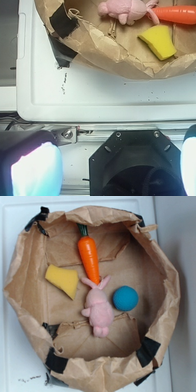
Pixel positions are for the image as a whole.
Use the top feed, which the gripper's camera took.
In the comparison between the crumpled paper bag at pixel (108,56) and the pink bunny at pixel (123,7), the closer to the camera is the crumpled paper bag.
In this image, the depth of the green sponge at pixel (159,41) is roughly 26.3 cm.
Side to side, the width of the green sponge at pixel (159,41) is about 5.7 cm.
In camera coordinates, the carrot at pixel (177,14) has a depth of 26.3 cm.
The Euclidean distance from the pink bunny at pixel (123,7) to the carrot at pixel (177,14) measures 8.6 cm.
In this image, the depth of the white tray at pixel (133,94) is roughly 28.2 cm.
